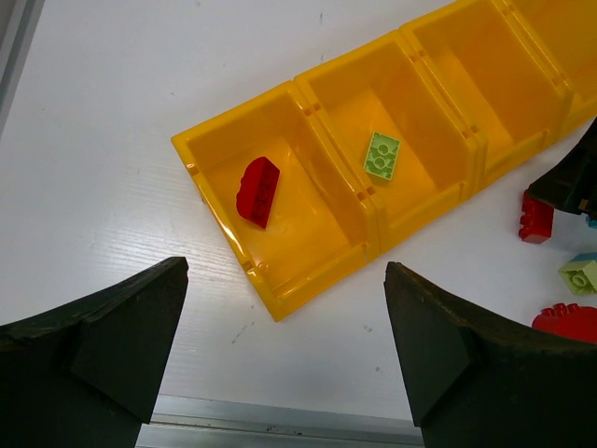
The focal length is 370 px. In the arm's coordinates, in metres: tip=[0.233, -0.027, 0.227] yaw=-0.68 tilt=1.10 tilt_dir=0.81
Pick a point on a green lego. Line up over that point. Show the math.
Green lego: at (382, 154)
Spot straight below the gripper: (263, 287)
Error right in the picture: about 0.123 m
Error up in the picture: about 0.141 m
Picture right, in the arm's axes = (cos(yaw), sin(yaw)) = (cos(-0.68), sin(-0.68)) = (0.778, -0.629)
Picture up, in the arm's axes = (-sin(yaw), cos(yaw)) = (0.629, 0.778)
Move = error right * picture right + error up * picture up = 0.123 * (0.778, -0.629) + 0.141 * (0.629, 0.778) = (0.184, 0.032) m
Goal = tip + move = (0.233, -0.027) + (0.184, 0.032) = (0.417, 0.005) m
Length of the move = sqrt(0.184^2 + 0.032^2) = 0.187 m
Lined up before the move (within 0.02 m)? 0.187 >= 0.02, so no
